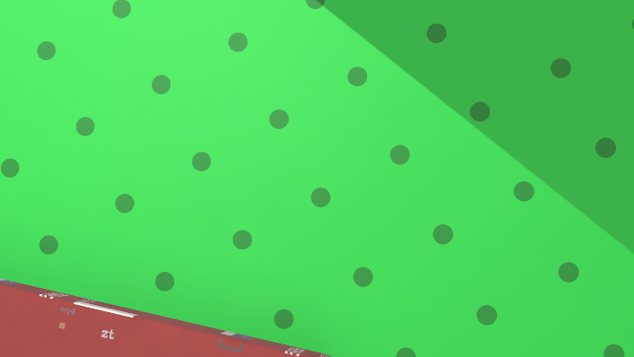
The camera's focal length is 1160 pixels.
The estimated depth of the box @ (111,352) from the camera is 0.552m.
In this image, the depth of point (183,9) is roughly 0.596m.
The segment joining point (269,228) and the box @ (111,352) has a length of 0.100m.
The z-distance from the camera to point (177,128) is 0.592m.
